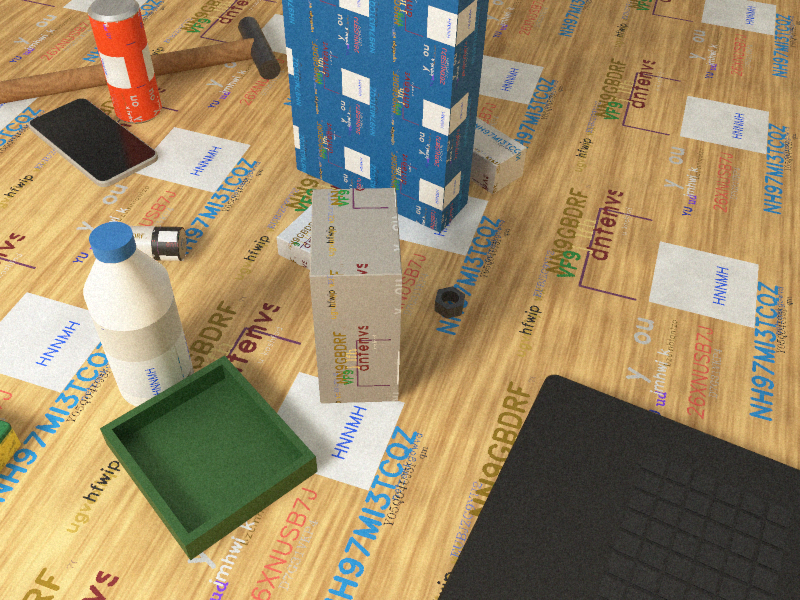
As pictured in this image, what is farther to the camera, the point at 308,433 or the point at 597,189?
the point at 597,189

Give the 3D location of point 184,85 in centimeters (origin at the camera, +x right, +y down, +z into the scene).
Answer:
(-26.3, -26.1, 101.2)

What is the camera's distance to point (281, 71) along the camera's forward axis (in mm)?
1038

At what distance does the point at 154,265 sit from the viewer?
2.038ft

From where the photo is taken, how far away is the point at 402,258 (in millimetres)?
818

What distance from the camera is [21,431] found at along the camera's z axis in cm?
67.4

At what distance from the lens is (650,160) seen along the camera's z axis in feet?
3.056

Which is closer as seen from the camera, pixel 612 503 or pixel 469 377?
pixel 612 503

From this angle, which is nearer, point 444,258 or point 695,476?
point 695,476

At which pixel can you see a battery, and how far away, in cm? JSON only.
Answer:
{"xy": [161, 242], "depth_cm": 78.5}

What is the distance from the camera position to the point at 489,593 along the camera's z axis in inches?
22.76

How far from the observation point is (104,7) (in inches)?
34.27

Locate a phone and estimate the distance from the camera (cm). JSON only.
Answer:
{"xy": [93, 142], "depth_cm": 91.9}

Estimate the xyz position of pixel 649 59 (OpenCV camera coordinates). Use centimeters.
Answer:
(32.3, -31.1, 107.4)

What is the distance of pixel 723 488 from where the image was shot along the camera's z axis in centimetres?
63.7

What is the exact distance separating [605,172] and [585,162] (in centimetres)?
2.6

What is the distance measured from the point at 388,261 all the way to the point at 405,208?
0.859 feet

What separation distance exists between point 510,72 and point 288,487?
63.5 cm

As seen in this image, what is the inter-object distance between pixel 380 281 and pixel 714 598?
1.055ft
